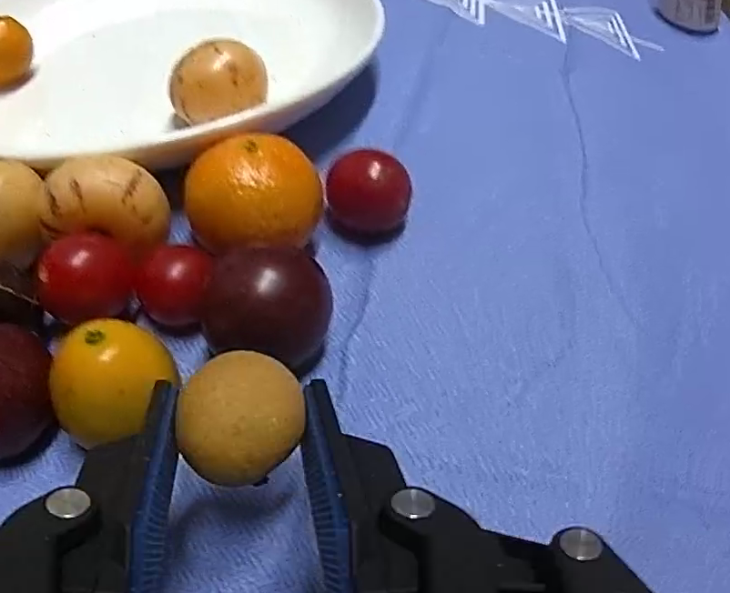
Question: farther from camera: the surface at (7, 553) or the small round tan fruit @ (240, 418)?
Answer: The small round tan fruit @ (240, 418)

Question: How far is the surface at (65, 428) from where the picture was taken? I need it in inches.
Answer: 5.3in

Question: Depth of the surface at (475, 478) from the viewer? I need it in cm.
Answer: 15.7cm

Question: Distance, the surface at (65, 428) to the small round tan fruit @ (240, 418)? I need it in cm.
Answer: 6.3cm

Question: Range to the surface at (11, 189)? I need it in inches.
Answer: 6.3in

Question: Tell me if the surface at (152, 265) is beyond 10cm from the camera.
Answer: Yes

